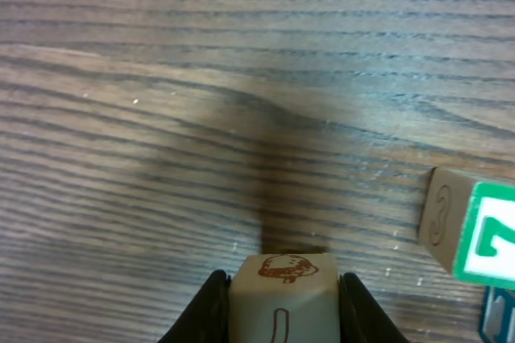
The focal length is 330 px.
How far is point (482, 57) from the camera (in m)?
0.116
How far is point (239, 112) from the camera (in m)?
0.121
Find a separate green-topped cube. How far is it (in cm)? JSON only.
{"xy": [496, 225], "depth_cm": 9.2}
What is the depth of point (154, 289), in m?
0.129
